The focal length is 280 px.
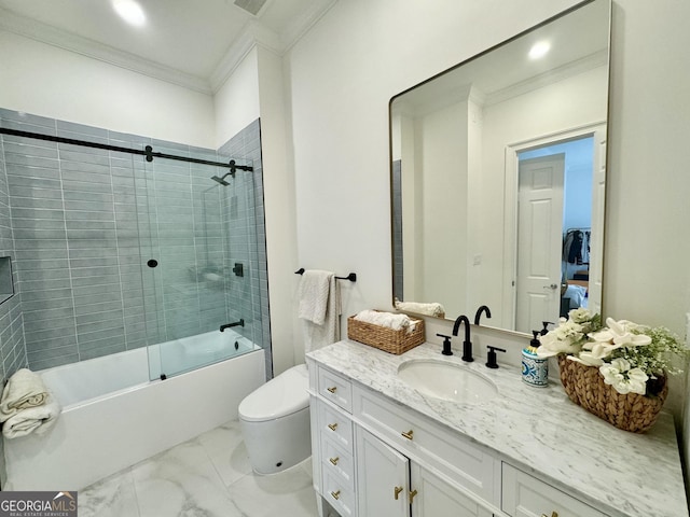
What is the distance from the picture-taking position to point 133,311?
242 centimetres

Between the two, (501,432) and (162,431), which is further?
(162,431)

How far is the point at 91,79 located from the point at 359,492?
128 inches

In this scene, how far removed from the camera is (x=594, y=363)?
0.75 metres

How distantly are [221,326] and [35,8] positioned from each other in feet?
8.13

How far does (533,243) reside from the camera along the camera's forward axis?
104cm

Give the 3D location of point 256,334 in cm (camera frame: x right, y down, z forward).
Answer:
(-75, 64, 237)

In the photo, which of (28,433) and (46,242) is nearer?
(28,433)

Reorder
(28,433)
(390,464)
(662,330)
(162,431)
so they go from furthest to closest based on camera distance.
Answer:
(162,431) → (28,433) → (390,464) → (662,330)

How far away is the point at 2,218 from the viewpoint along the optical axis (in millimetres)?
1812

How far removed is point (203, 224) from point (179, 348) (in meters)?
1.05

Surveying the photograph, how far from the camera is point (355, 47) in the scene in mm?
1570

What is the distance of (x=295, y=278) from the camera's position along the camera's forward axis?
7.47 ft

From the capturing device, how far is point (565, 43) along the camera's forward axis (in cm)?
92

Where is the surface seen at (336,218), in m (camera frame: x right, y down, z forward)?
(-0.05, -0.26, 1.79)

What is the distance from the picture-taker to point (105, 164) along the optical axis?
227 cm

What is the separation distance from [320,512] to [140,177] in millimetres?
2507

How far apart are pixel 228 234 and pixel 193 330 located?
872mm

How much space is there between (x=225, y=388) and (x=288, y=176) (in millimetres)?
1723

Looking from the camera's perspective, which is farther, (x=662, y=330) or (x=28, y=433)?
(x=28, y=433)

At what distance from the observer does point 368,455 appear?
3.50ft

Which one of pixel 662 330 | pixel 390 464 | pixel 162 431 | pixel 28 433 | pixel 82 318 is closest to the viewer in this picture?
pixel 662 330

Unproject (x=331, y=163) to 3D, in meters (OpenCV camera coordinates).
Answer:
(-0.09, -0.61, 1.78)
